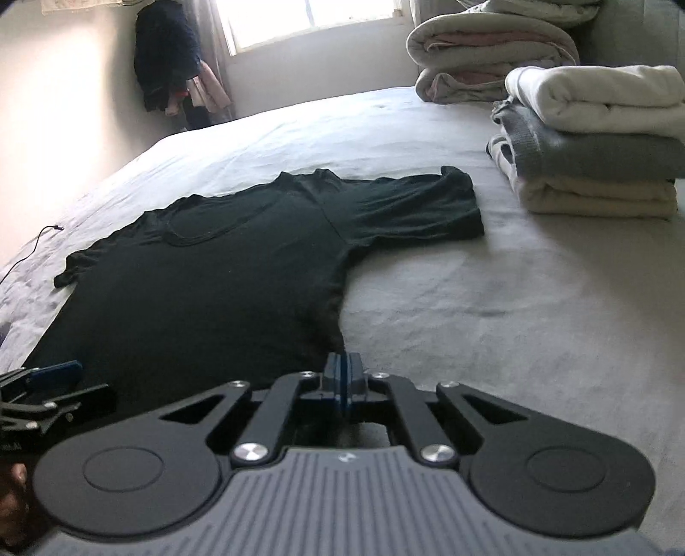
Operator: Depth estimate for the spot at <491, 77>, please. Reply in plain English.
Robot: 655 mm from the camera.
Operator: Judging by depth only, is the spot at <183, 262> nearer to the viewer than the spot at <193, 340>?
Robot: No
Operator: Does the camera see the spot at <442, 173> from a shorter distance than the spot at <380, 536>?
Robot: No
